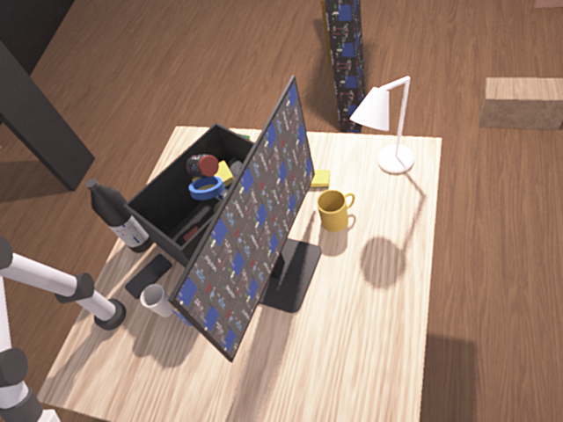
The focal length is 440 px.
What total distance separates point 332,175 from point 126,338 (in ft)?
2.625

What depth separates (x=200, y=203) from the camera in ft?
4.855

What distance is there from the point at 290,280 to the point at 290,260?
6.2cm

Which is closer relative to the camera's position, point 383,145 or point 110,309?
point 110,309

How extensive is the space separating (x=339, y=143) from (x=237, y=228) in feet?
2.322

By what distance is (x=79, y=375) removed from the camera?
3.977 feet

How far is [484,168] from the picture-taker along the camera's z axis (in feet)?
7.562

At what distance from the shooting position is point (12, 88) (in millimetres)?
2323

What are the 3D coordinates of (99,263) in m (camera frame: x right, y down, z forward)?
(-1.014, 0.292, 2.446)

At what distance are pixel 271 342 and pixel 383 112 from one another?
2.166 feet

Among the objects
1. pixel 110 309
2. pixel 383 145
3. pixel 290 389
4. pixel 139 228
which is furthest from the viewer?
pixel 383 145

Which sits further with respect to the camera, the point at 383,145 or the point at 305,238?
the point at 383,145

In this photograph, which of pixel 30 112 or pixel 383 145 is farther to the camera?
pixel 30 112

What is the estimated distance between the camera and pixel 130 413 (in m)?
1.125

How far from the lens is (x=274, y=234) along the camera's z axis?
3.686ft

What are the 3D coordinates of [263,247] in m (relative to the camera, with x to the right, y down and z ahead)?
(-0.044, 0.090, 1.078)

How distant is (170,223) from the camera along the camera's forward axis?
1.414 m

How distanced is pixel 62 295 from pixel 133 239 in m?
0.290

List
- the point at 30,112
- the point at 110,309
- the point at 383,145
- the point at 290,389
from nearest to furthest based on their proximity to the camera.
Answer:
the point at 290,389 < the point at 110,309 < the point at 383,145 < the point at 30,112

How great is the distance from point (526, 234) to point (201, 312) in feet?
5.792

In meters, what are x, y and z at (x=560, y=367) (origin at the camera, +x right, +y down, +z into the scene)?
(1.090, 0.609, 1.710)

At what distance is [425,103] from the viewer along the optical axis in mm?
2655

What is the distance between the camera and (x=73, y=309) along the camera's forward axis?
2.304 meters
